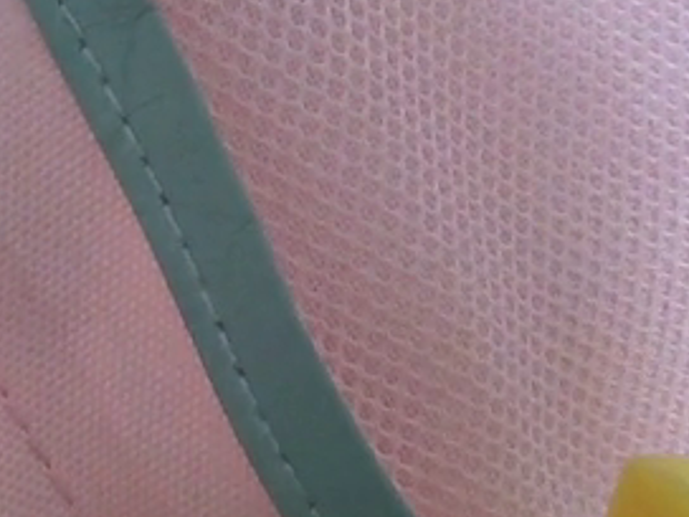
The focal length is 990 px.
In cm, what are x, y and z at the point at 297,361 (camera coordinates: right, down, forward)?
(-0.5, 0.9, 9.3)

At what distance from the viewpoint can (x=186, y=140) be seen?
0.288 feet

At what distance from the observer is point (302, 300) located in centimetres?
9.7

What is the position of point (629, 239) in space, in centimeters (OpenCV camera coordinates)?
(2.9, -0.2, 11.0)

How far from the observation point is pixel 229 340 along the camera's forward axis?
0.091m

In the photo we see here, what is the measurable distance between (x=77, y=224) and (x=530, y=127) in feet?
0.156

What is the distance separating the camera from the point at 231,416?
92mm

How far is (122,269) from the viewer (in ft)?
0.288

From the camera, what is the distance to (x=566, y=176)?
10.7 centimetres

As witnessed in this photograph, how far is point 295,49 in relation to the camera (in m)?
0.093

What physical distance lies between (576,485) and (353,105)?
1.86 inches

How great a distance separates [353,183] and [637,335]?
0.036 metres

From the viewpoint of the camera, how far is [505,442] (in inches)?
4.24

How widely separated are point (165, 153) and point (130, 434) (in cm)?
2.6

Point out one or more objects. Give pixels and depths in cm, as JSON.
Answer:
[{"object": "grey trim strip", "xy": [198, 277], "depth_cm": 8.9}]
